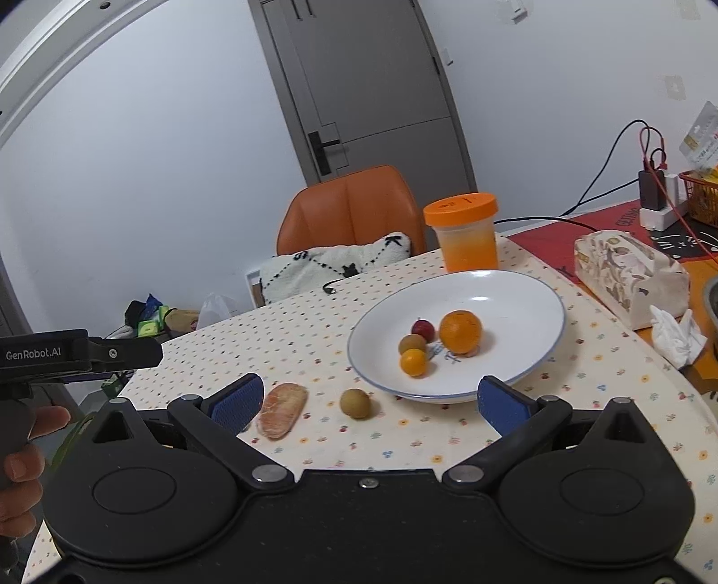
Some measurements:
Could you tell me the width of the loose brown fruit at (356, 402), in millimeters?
~26 millimeters
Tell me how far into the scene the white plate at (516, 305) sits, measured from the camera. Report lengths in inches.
~12.5 inches
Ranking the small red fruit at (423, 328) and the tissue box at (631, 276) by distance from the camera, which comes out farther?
The small red fruit
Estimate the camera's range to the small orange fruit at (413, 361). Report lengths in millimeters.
~282 millimeters
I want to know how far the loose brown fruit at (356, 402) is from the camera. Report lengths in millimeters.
~266 millimeters
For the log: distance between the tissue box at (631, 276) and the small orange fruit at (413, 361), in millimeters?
~214 millimeters
